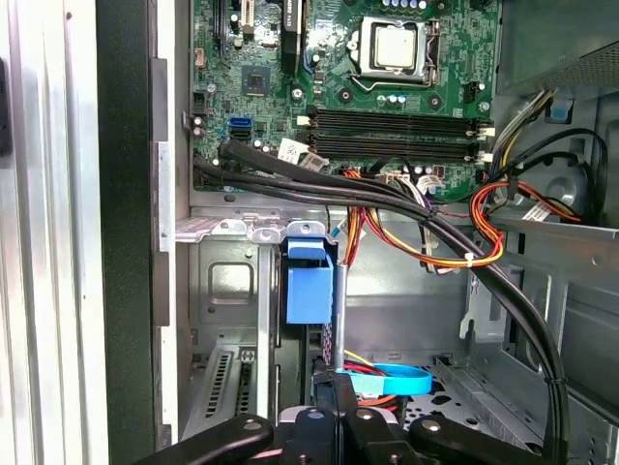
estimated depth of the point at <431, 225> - 26.2 cm.
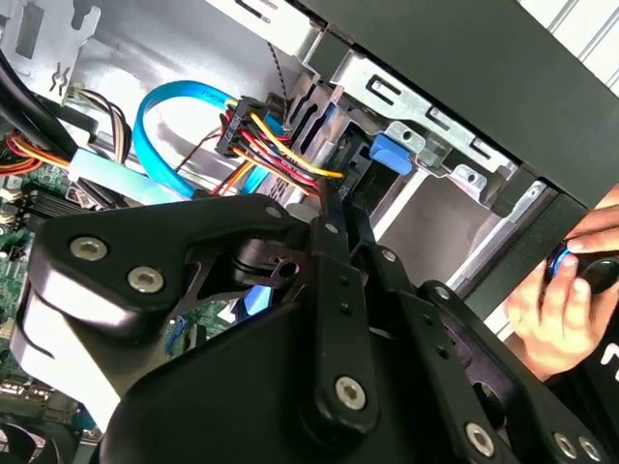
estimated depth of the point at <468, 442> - 6.3 cm.
